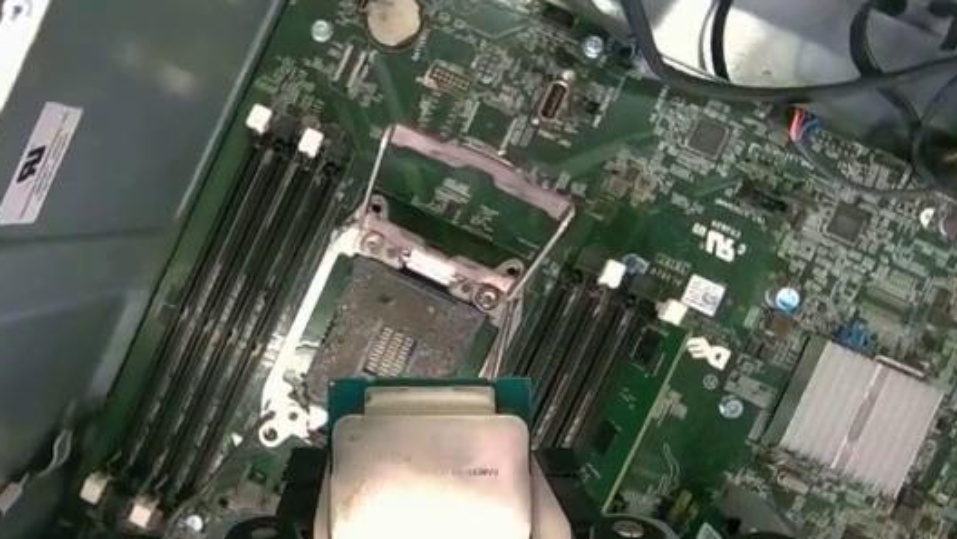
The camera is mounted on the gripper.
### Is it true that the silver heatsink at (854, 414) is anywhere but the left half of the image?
Yes.

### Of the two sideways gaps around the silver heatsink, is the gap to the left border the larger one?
Yes.

